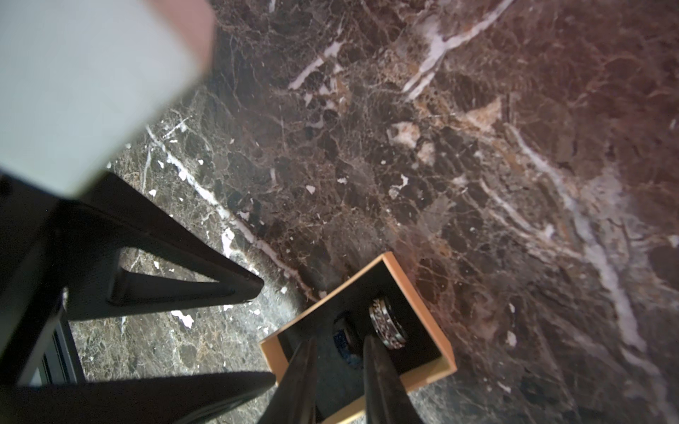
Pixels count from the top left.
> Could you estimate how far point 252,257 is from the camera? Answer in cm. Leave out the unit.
15.2
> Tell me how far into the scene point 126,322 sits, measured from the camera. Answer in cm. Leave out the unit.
19.6
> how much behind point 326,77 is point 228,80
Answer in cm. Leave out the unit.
2.9
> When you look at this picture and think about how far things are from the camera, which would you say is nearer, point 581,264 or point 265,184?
point 581,264
